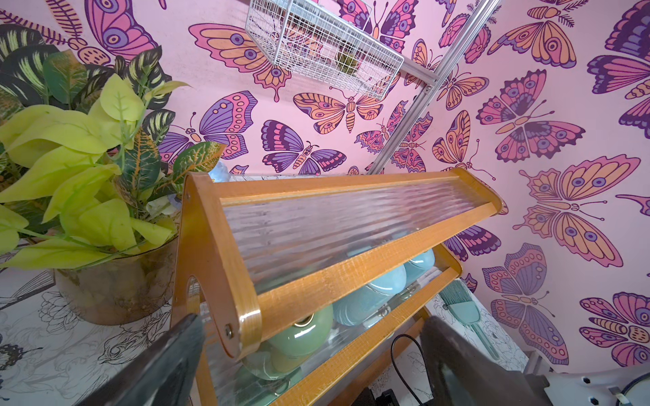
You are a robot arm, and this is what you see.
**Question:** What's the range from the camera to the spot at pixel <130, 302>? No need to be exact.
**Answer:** about 308 millimetres

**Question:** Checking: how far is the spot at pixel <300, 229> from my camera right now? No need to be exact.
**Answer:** about 173 millimetres

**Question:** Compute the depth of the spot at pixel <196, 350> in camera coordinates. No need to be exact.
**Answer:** about 87 millimetres

